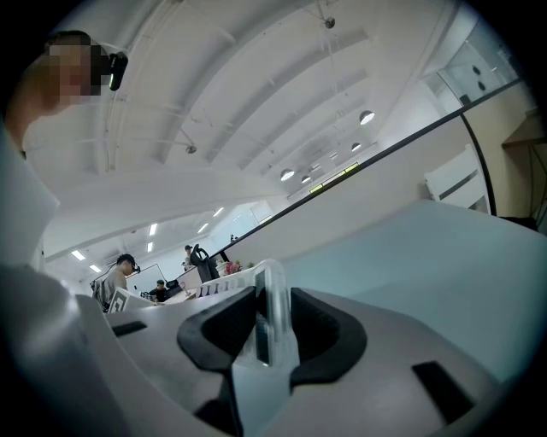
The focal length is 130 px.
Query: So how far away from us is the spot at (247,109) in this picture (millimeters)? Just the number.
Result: 2441
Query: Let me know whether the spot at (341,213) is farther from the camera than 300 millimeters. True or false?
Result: True
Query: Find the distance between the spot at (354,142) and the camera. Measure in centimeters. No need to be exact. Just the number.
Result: 493
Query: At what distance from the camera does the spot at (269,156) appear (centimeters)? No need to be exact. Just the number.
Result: 459
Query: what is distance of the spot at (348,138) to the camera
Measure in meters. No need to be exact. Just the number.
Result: 4.96
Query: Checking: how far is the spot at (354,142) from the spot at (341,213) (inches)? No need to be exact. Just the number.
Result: 265
